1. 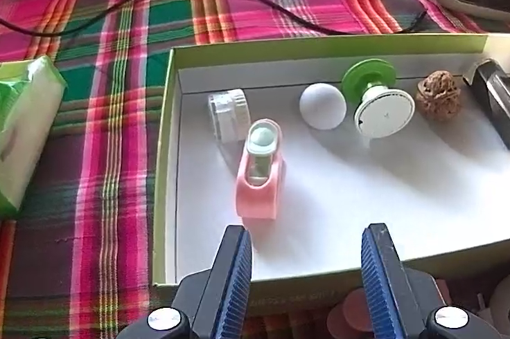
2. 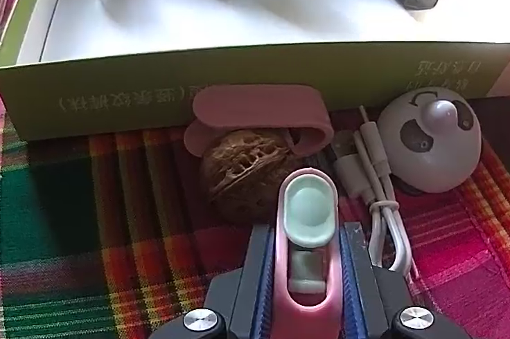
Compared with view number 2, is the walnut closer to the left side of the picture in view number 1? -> no
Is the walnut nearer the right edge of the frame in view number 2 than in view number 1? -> no
